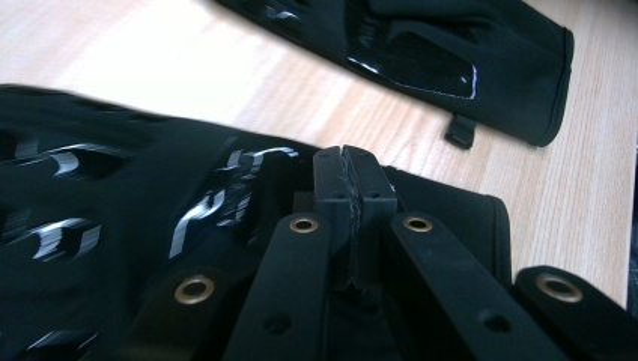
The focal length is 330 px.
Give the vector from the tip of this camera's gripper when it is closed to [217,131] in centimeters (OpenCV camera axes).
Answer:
(-4.8, -2.0, 1.0)

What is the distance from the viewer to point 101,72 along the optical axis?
0.133 metres

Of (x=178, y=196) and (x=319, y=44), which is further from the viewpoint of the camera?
(x=319, y=44)

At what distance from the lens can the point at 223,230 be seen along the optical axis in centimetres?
10.5

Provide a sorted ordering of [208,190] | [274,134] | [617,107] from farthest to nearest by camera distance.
1. [617,107]
2. [274,134]
3. [208,190]

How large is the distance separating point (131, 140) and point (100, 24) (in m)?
0.071

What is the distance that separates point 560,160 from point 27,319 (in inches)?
8.93

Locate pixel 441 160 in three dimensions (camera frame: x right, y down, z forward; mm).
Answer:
(58, -10, 155)

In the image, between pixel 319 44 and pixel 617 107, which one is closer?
pixel 319 44

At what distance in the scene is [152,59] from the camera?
0.141 meters

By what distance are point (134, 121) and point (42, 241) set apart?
0.046 m

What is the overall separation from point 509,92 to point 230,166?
14.9 cm

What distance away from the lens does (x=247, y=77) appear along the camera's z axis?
14.8 cm

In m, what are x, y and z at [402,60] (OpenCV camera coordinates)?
(0.041, -0.060, 0.162)

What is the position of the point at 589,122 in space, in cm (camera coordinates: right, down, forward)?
(15.6, -3.4, 18.7)

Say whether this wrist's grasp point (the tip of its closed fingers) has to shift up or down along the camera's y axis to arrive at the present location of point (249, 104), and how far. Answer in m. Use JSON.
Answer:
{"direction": "up", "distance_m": 0.035}

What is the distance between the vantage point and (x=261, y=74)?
15.0 cm

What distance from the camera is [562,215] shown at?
0.159m

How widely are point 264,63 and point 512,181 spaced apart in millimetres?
133

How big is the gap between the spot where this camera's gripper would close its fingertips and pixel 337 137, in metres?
0.041

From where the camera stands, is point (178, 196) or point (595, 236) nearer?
point (178, 196)

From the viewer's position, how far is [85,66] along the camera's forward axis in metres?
0.133

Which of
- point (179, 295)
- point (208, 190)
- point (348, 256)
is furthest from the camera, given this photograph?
point (208, 190)

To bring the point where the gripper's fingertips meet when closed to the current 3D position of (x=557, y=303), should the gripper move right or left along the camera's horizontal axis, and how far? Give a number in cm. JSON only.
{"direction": "right", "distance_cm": 3.1}

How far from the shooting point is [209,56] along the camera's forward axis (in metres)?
0.148

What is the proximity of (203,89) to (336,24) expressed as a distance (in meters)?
0.070

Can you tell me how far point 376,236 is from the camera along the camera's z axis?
0.084 meters
